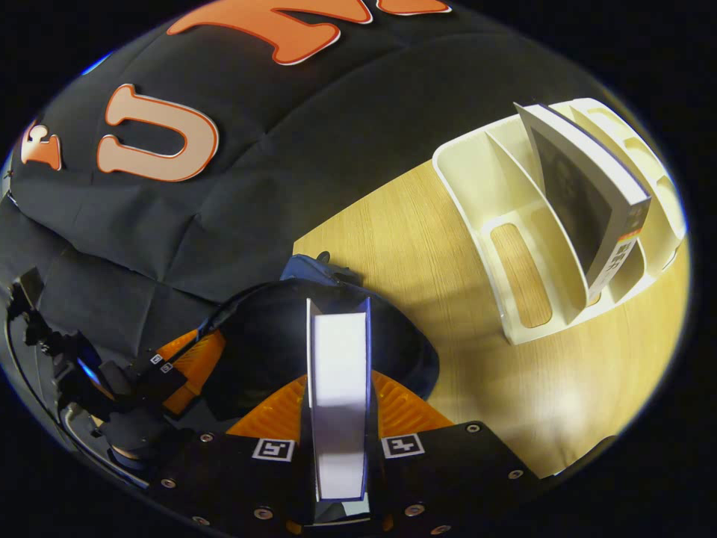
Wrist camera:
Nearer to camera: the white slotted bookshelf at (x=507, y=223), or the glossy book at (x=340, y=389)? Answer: The glossy book
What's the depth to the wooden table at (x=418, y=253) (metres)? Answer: 0.429 m
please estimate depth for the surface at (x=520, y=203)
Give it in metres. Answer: 0.284 m
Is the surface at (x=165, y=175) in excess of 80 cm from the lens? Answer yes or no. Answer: No
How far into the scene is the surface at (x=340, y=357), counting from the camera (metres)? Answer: 0.121 m
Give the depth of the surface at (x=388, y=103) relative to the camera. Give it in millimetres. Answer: 315 mm
